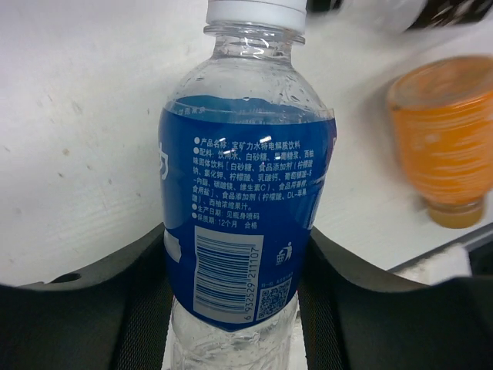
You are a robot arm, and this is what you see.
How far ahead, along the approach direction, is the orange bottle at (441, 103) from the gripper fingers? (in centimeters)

About 7 cm.

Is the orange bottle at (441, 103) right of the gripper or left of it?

Right.

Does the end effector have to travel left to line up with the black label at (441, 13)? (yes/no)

No.

